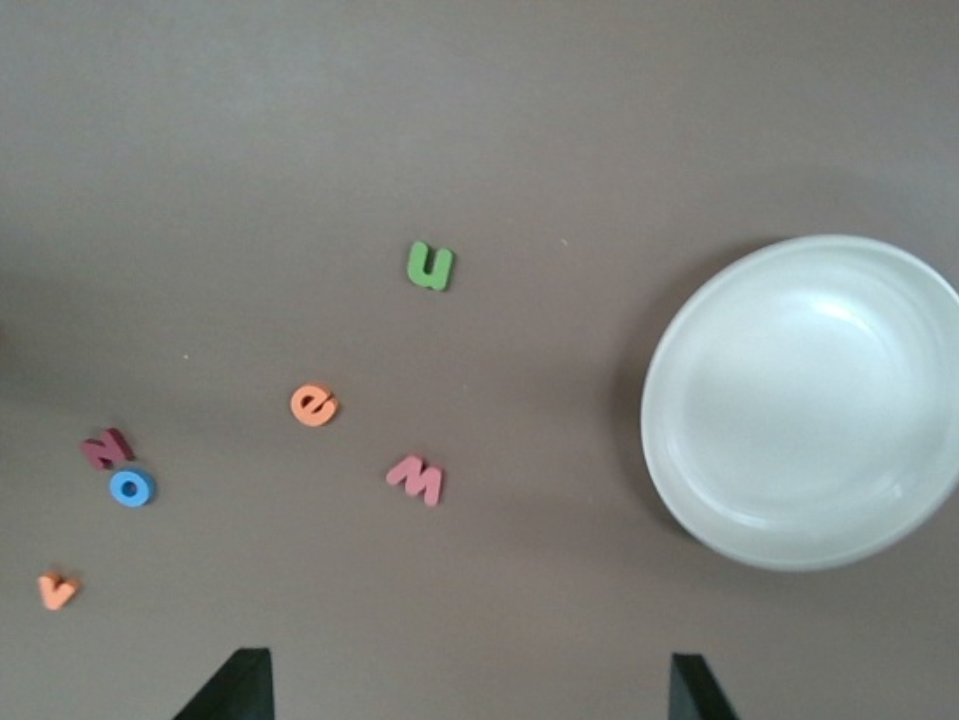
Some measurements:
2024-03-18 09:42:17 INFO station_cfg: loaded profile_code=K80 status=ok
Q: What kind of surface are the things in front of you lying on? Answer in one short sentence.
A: They are lying on a plain, flat, greyish-brown surface.
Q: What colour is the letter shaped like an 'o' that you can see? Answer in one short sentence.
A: The letter 'o' is blue.
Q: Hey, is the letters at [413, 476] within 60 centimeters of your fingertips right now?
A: yes
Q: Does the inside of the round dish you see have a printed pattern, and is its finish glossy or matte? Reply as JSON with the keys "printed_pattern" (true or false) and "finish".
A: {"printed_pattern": false, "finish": "glossy"}
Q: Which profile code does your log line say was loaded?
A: Profile code K80
